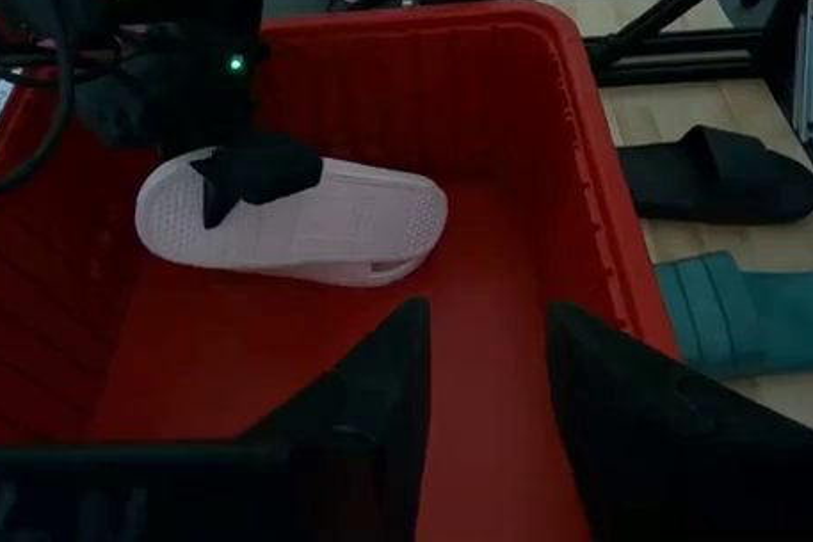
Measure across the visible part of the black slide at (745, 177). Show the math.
Real span ≈ 8.8 cm
Endpoints: (743, 222), (747, 135)
Span in the image = sqrt((747 - 743)^2 + (222 - 135)^2) = 87 px
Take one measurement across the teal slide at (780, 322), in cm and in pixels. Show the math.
Real span ≈ 8.5 cm
Endpoints: (775, 273), (785, 372)
Span in the image = sqrt((785 - 775)^2 + (372 - 273)^2) = 100 px
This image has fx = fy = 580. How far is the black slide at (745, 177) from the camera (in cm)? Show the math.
Depth = focal length * real span / span in the image = 580 * 8.8 / 87 = 58.7 cm
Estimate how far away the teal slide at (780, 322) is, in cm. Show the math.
Depth = focal length * real span / span in the image = 580 * 8.5 / 100 = 49.3 cm
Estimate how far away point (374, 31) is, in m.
0.469
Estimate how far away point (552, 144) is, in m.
0.451
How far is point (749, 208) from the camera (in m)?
0.562
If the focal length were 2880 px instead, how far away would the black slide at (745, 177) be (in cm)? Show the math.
Depth = focal length * real span / span in the image = 2880 * 8.8 / 87 = 291.3 cm
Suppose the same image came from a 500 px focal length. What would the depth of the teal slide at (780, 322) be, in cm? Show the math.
Depth = focal length * real span / span in the image = 500 * 8.5 / 100 = 42.5 cm
